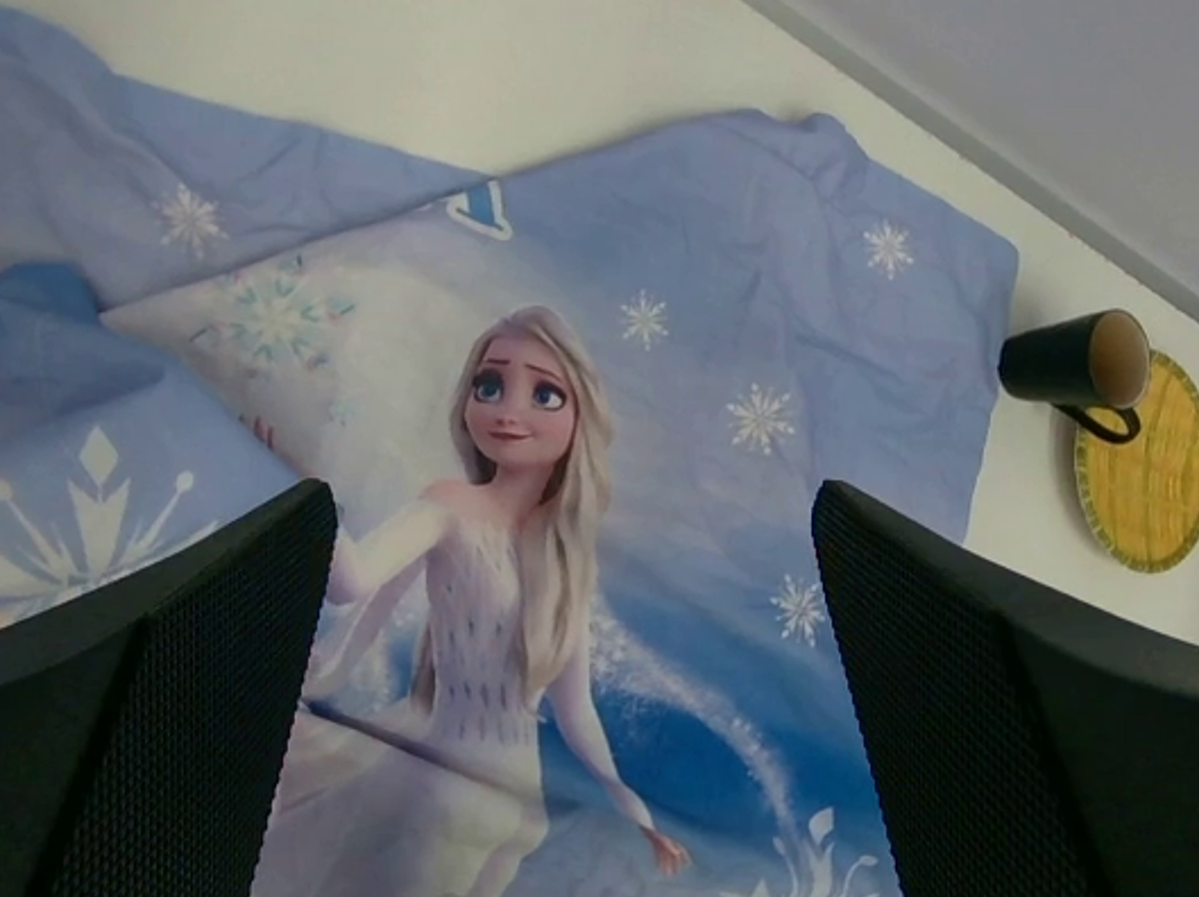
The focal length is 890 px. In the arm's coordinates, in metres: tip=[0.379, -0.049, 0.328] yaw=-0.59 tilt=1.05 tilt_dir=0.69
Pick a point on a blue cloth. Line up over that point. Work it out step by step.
Blue cloth: at (87, 458)
Spot straight below the gripper: (289, 492)
Error right in the image ≈ -0.081 m
Error up in the image ≈ 0.012 m
Image right, in the arm's axes = (cos(yaw), sin(yaw)) = (cos(-0.59), sin(-0.59)) = (0.831, -0.556)
Image up, in the arm's axes = (-sin(yaw), cos(yaw)) = (0.556, 0.831)
Move = error right · image right + error up · image up = -0.081 · (0.831, -0.556) + 0.012 · (0.556, 0.831) = (-0.061, 0.055) m
Target = tip + move = (0.379, -0.049) + (-0.061, 0.055) = (0.318, 0.006) m
Distance to move = √((-0.061)² + 0.055²) = 0.082 m
Lined up before the move (within 0.02 m)? 0.082 ≥ 0.02, so no
